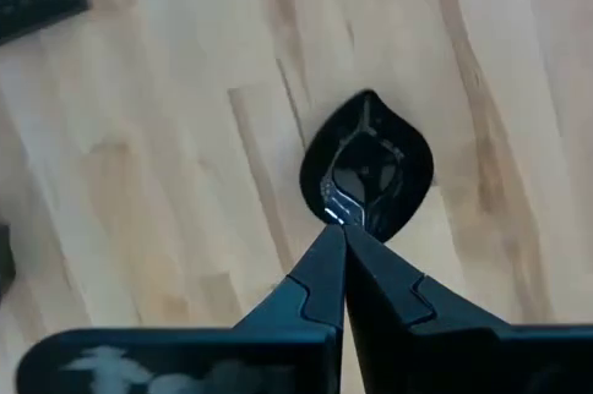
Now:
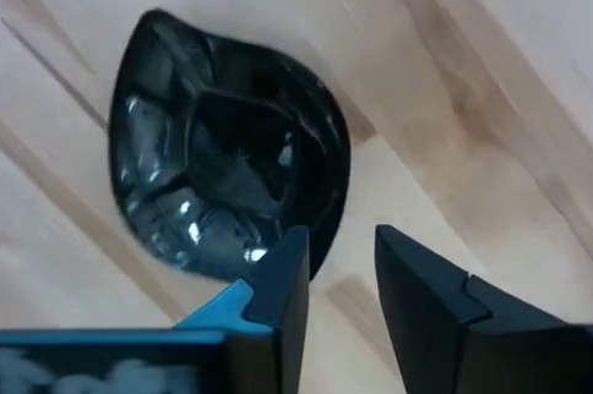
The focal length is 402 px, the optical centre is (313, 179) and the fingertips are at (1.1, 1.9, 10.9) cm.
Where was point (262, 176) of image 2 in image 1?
[365, 184]
